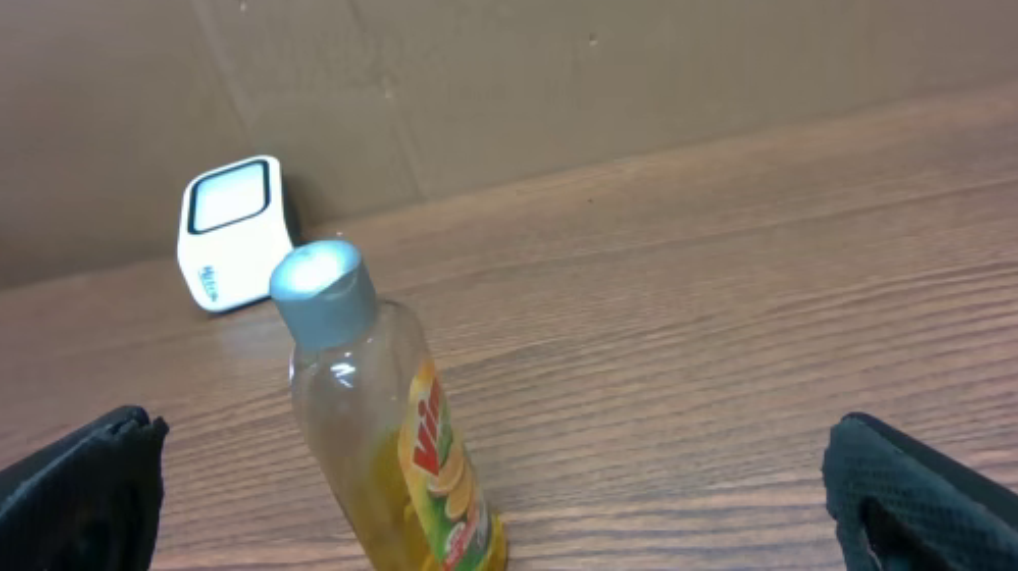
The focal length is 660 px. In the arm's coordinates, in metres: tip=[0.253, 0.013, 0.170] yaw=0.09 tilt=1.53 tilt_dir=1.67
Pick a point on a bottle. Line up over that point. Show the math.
Bottle: at (390, 437)
Where the gripper would land: below the picture
Gap right in the picture ≈ -0.065 m
Gap up in the picture ≈ 0.093 m
Picture right, in the arm's axes = (cos(yaw), sin(yaw)) = (cos(0.09), sin(0.09)) = (0.996, 0.090)
Picture up, in the arm's axes = (-sin(yaw), cos(yaw)) = (-0.090, 0.996)
Move = gap right × picture right + gap up × picture up = -0.065 × (0.996, 0.090) + 0.093 × (-0.090, 0.996) = (-0.073, 0.087) m
Goal = tip + move = (0.253, 0.013) + (-0.073, 0.087) = (0.180, 0.100) m
Distance to move = √((-0.073)² + 0.087²) = 0.114 m
Lined up to begin with (within 0.02 m)? 0.114 ≥ 0.02, so no
